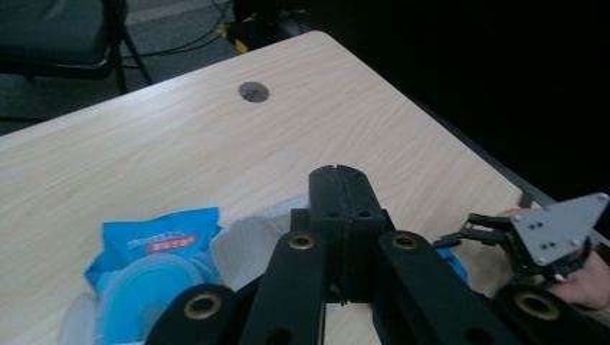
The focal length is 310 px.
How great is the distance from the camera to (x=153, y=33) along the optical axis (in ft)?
4.933

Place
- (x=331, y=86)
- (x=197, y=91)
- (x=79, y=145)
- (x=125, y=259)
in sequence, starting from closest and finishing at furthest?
(x=125, y=259), (x=79, y=145), (x=197, y=91), (x=331, y=86)

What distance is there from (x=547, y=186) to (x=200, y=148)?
62.8cm

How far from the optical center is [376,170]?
47.3 cm

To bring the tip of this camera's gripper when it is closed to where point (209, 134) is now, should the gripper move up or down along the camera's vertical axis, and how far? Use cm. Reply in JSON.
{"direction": "up", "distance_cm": 6.1}

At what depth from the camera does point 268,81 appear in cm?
52.4

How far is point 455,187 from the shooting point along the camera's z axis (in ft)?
1.622

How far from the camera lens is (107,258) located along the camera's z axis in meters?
0.283

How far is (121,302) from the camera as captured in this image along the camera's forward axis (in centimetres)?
23.0

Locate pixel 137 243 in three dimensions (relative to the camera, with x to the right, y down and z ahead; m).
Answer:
(-0.158, 0.067, 0.292)

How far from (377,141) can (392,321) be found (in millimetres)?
455

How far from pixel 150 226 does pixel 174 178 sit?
89mm

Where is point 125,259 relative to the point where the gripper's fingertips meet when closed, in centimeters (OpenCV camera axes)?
(-17.4, 7.2, 17.1)

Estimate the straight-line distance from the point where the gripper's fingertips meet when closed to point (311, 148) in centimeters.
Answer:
35.4

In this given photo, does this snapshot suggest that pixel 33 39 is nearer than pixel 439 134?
No

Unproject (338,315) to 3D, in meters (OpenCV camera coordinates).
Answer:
(0.036, 0.156, 0.341)

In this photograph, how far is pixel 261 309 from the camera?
5.3cm

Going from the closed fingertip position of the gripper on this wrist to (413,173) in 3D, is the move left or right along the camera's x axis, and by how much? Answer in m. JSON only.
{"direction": "right", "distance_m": 0.160}

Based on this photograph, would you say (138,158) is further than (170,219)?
Yes

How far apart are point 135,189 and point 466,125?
23.41 inches

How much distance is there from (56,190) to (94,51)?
59.9cm

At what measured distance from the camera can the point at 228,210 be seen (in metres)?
0.377

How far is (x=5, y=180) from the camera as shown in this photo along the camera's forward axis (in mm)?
333

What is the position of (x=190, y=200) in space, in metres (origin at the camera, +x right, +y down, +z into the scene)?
(-0.137, 0.033, 0.372)

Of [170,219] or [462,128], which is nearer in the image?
[170,219]

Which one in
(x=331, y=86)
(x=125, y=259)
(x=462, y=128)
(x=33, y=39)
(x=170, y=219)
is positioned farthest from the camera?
(x=33, y=39)

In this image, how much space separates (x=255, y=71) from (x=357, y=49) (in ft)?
0.904
